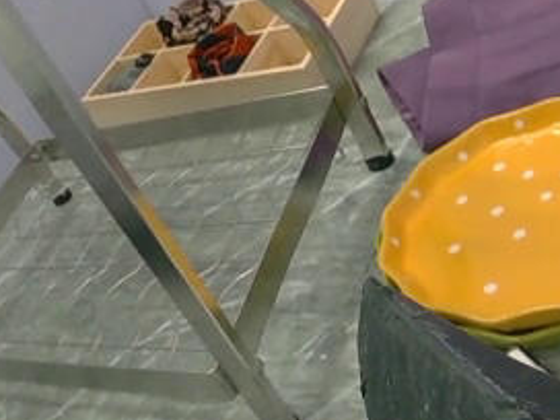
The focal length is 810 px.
point column 344, row 108 distance to camera - 648 millimetres
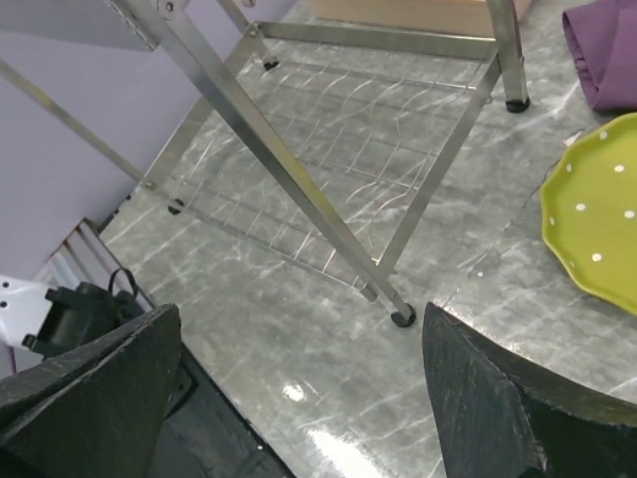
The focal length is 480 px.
point column 577, row 395 distance to camera - 79 millimetres
